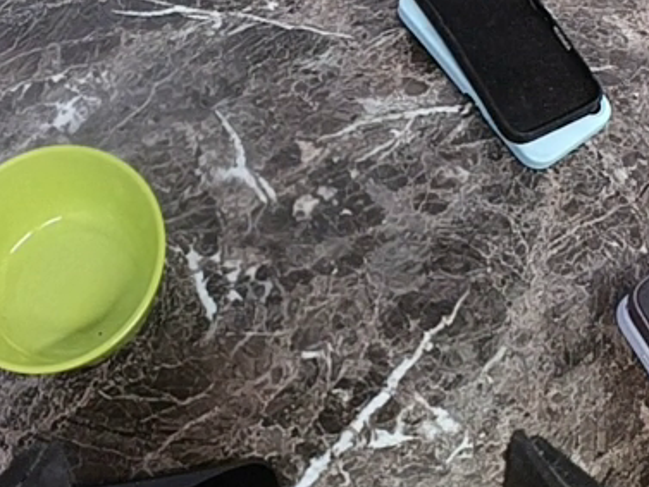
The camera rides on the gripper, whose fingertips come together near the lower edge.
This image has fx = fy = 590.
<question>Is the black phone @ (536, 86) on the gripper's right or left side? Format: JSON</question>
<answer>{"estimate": "right"}</answer>
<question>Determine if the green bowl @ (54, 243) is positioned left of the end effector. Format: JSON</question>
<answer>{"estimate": true}</answer>
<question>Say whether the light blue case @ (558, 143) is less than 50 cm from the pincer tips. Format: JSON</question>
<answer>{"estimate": true}</answer>
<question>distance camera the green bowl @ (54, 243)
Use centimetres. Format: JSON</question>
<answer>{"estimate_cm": 29.1}</answer>
